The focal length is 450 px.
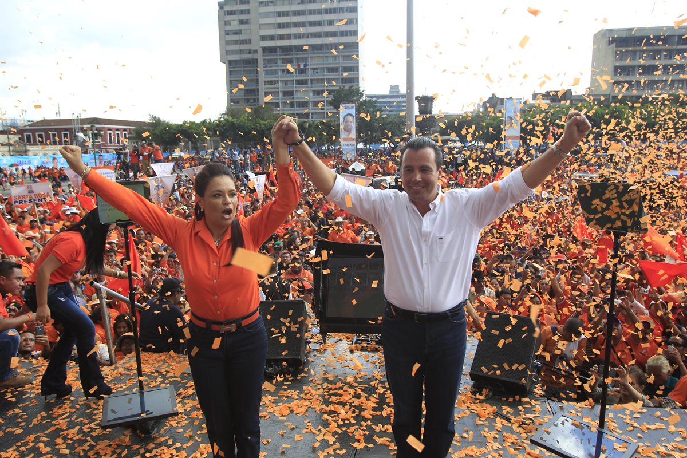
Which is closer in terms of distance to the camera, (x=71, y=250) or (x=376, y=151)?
(x=71, y=250)

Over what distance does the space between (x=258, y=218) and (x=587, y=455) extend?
106 inches

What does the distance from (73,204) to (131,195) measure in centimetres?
1314

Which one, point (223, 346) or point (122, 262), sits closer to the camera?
point (223, 346)

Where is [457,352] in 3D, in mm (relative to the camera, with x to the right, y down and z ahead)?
(592, 646, 2334)

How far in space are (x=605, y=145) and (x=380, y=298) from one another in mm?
20172

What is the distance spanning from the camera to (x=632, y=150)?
21.2m

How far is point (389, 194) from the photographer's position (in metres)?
2.44

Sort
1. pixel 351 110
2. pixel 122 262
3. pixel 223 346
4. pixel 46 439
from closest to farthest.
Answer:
pixel 223 346 < pixel 46 439 < pixel 122 262 < pixel 351 110

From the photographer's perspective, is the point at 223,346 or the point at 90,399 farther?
the point at 90,399

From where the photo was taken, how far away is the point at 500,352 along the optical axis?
4.18 metres

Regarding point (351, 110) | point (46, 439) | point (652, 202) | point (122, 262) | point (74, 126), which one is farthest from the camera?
point (74, 126)

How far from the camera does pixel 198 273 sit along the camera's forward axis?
8.09 ft

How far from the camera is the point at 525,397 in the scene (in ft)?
13.0

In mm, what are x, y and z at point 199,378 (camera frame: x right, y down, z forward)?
(-814, 846, 2533)

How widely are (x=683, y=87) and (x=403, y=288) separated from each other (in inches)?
3481

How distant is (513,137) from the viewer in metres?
16.8

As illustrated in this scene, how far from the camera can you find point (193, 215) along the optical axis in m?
2.72

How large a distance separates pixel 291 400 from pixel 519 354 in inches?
83.8

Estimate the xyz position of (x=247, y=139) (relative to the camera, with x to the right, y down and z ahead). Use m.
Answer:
(-12.31, -11.43, 57.19)

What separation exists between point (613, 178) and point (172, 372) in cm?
1257

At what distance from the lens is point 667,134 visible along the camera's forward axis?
28359 millimetres

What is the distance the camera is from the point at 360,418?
3.71 m
